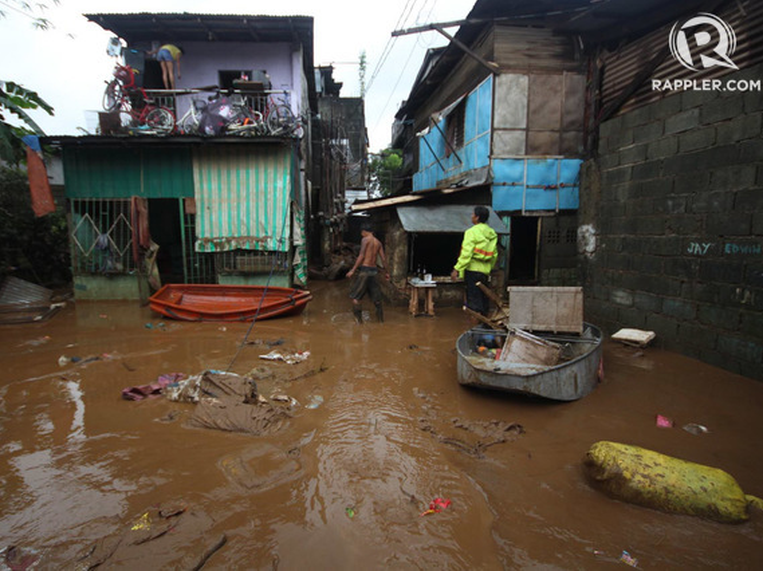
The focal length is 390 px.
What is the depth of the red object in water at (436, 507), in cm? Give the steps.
Edges: (421, 514), (450, 501)
Real size ~ 22.4 cm
Size in pixels = sqrt((450 - 421)**2 + (514 - 501)**2) = 32 px
Distance = focal length * real size / size in pixels = 390 * 22.4 / 32 = 273.0 cm
